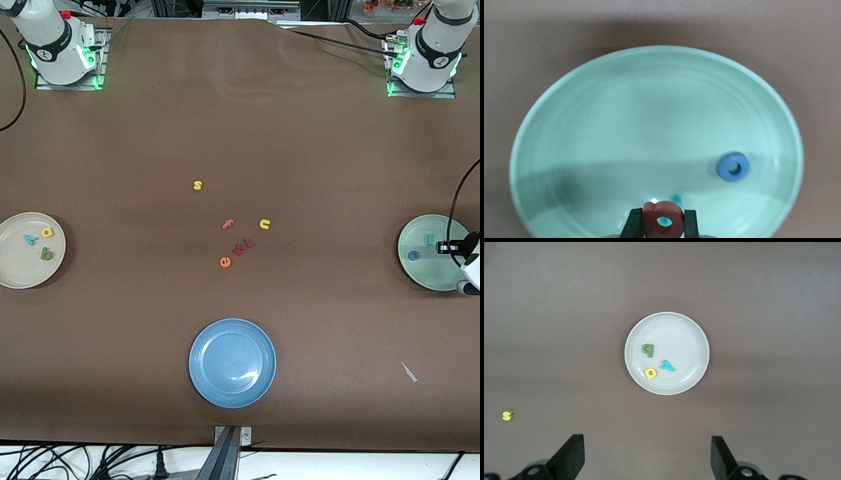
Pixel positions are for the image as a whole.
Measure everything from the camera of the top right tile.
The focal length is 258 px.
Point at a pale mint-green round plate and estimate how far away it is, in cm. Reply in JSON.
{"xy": [630, 104], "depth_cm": 16.9}
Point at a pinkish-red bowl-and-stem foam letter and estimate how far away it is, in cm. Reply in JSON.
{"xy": [663, 222], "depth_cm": 15.2}
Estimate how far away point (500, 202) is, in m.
0.195
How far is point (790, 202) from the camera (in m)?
0.196
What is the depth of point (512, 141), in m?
0.176
